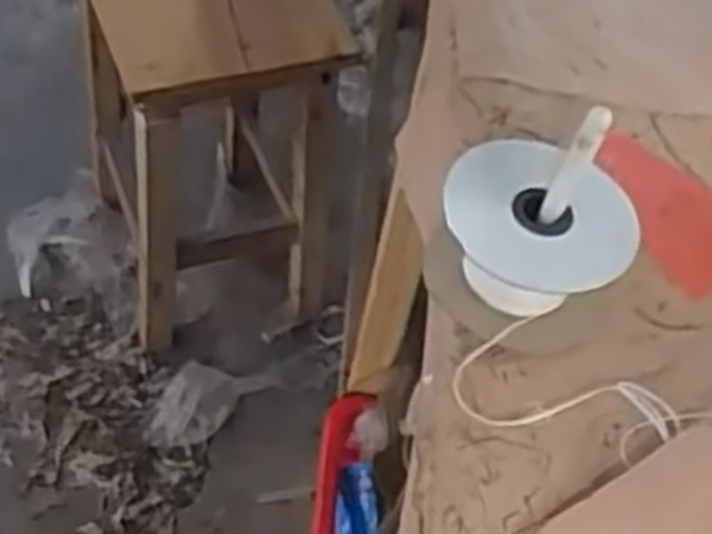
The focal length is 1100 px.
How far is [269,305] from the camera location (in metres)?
1.410

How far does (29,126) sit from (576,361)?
1.228 metres

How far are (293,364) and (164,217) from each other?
273mm

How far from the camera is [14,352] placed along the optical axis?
53.20 inches

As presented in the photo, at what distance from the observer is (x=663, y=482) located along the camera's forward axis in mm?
475

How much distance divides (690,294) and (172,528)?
82.9cm

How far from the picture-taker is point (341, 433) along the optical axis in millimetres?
1053

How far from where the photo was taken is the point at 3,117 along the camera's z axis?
1609 millimetres

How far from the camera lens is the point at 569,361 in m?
0.526

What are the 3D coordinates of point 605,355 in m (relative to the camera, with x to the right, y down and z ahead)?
(0.120, 0.044, 0.529)

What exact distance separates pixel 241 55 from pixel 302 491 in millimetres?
497

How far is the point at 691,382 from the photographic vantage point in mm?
527

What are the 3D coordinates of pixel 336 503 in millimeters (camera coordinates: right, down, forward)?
(-18, 226, 1030)

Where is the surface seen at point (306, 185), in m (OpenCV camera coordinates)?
(-0.058, -0.092, 1.307)

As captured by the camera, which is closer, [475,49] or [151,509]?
[475,49]

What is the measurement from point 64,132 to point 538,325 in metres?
1.159

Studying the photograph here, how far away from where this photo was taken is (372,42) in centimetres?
179.5

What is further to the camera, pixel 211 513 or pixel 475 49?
pixel 211 513

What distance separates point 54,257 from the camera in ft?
4.692

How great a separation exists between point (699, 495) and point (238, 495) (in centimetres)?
87.7
